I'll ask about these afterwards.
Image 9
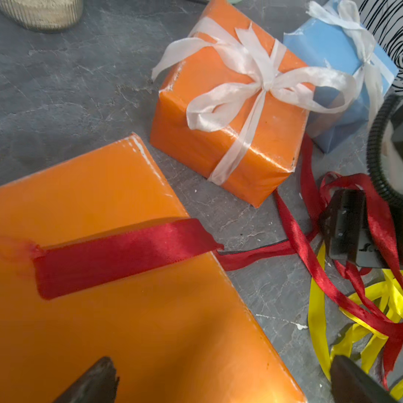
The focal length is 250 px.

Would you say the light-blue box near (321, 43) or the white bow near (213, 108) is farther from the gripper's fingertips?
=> light-blue box
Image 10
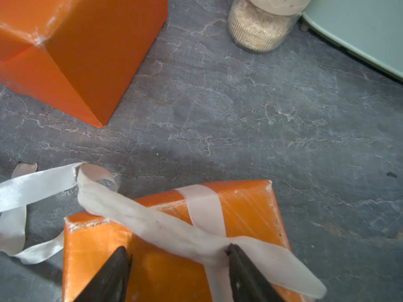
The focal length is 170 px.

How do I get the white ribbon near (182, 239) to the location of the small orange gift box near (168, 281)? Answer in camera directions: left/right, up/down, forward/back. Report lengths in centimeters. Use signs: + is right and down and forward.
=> -0.7, 2.1, 0.0
